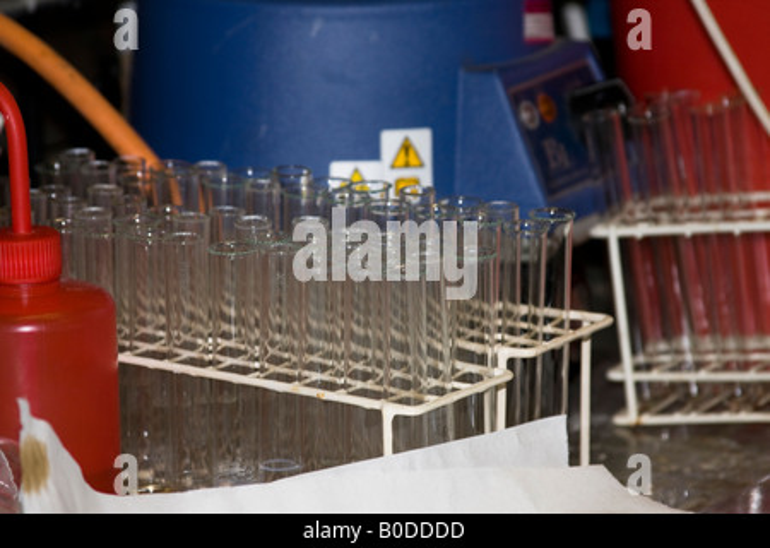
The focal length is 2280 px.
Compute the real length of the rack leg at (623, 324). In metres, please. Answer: 0.122 metres
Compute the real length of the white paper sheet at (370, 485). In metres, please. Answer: 0.305 metres
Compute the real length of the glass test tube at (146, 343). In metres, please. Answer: 0.147 metres
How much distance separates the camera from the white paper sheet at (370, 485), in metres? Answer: 1.070 metres
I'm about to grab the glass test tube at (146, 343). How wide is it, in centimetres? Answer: 1.8 centimetres
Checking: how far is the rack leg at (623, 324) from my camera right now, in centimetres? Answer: 145.4 centimetres
